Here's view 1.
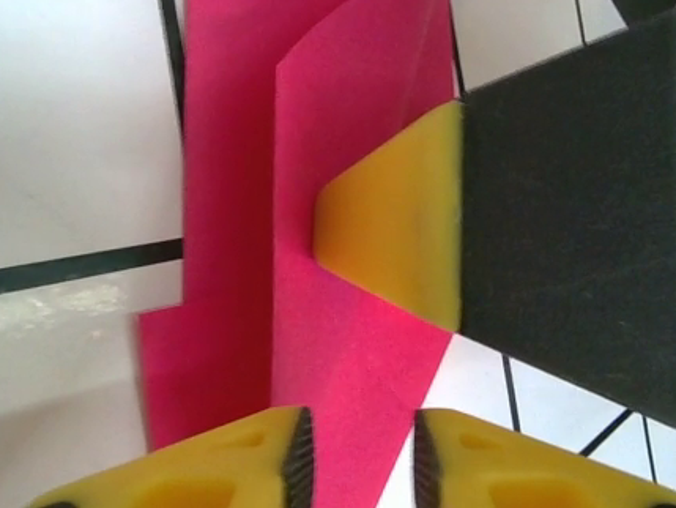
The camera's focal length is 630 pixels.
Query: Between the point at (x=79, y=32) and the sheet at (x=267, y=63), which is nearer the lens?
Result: the point at (x=79, y=32)
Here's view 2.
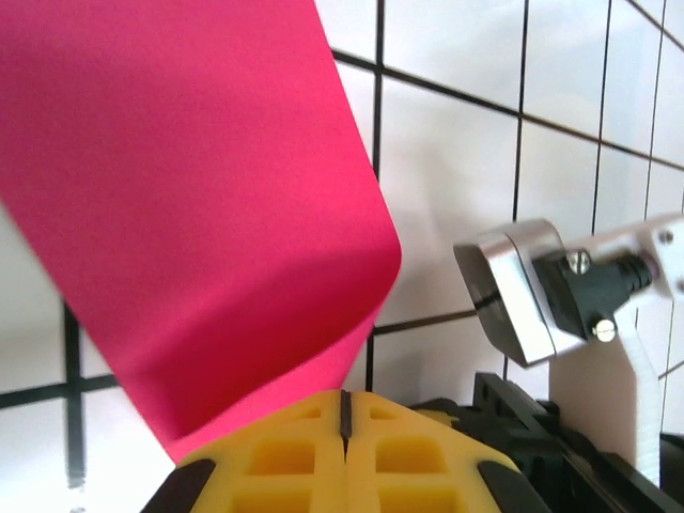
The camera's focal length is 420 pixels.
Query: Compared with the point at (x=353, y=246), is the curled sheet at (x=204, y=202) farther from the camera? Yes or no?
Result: no
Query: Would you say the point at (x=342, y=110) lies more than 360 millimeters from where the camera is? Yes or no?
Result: no
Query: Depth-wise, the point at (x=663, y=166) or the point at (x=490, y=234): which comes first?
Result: the point at (x=490, y=234)
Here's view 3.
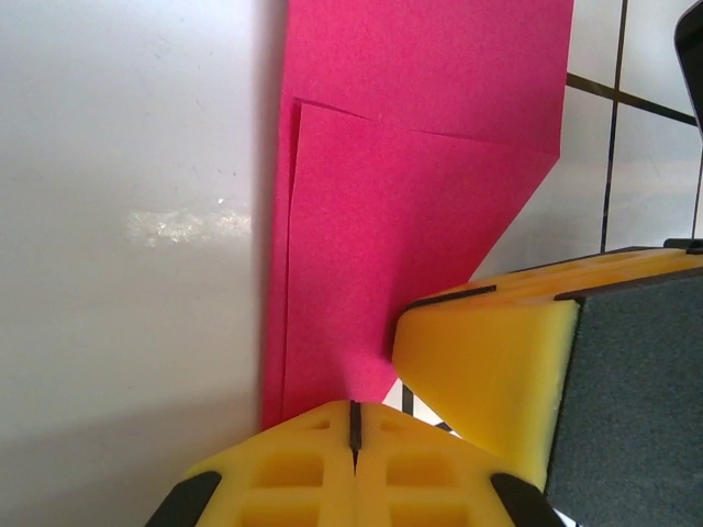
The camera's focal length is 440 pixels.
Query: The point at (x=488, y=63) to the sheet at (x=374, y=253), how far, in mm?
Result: 60 millimeters
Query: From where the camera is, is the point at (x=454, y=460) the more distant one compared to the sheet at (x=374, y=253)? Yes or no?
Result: no
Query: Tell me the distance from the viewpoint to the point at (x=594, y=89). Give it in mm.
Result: 146 millimeters
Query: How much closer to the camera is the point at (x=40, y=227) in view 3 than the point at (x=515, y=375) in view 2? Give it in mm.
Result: 177 millimeters
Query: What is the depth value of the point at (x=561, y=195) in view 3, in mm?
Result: 141 millimeters
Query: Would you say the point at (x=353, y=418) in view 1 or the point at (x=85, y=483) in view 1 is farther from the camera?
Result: the point at (x=353, y=418) in view 1
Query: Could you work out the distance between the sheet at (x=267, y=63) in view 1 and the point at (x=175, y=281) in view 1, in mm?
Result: 54 millimeters
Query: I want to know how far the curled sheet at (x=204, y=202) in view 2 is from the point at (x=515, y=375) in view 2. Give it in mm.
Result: 198 millimeters
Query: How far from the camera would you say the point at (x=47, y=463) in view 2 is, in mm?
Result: 103 millimeters
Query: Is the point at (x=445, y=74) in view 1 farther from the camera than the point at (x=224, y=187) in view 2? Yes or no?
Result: yes
